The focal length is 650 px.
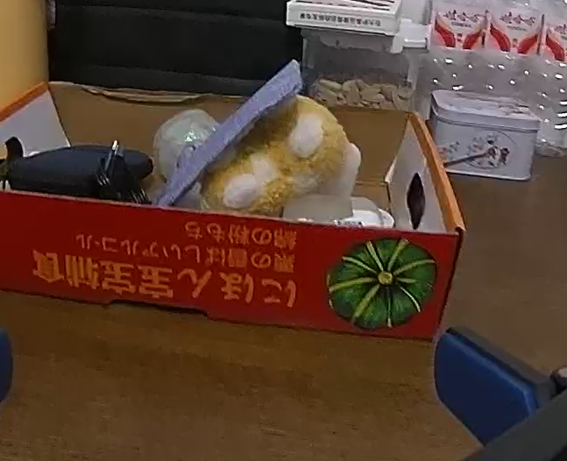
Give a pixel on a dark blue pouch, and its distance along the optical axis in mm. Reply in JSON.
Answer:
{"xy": [67, 169], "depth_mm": 407}

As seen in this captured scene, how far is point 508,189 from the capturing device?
582mm

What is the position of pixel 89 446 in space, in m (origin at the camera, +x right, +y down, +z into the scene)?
(-0.085, 0.098, 0.273)

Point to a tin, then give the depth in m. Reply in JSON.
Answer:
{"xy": [484, 145], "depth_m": 0.592}

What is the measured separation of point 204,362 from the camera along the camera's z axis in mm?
335

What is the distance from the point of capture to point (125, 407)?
29.8cm

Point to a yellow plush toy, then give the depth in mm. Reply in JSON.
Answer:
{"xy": [287, 159], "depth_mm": 398}

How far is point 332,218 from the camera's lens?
1.292ft

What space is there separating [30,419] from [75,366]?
0.145 ft

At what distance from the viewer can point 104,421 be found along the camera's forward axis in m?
0.29

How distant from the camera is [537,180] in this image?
0.60 m

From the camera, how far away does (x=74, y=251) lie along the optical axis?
1.154ft

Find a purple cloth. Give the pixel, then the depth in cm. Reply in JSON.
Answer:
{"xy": [238, 119], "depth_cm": 39.3}

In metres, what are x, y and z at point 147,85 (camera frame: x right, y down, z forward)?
(-0.137, -0.146, 0.640)

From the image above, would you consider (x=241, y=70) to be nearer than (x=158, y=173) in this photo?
No

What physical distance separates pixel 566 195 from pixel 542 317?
0.23 metres

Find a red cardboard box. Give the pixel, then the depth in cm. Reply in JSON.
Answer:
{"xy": [190, 264], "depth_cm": 34.9}

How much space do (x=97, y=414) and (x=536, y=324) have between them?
26.5 centimetres

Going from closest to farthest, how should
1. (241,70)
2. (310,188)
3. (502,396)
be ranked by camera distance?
(502,396), (310,188), (241,70)

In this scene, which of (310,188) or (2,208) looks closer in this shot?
(2,208)

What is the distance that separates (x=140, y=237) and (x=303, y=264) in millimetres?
88

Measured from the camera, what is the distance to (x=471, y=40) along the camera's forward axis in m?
0.63

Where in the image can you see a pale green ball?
(186, 137)
